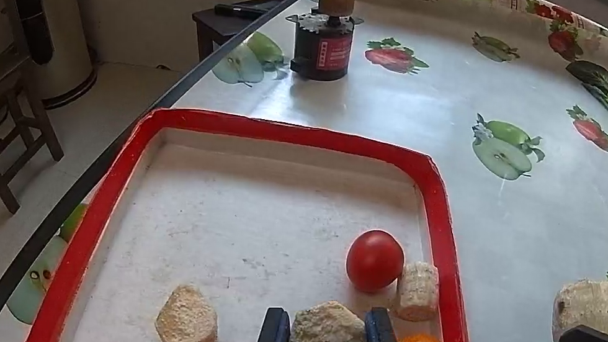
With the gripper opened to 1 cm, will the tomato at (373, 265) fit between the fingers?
nope

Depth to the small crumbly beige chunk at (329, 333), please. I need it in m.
Somewhere near 0.116 m.

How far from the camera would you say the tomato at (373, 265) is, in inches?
About 8.0 in from the camera.

